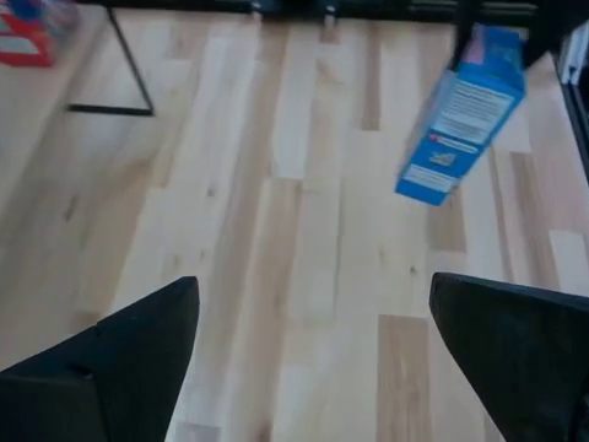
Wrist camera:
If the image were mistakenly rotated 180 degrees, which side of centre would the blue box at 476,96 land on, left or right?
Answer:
left
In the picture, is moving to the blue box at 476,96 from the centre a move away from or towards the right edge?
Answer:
towards
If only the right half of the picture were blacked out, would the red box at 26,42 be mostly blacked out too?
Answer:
no
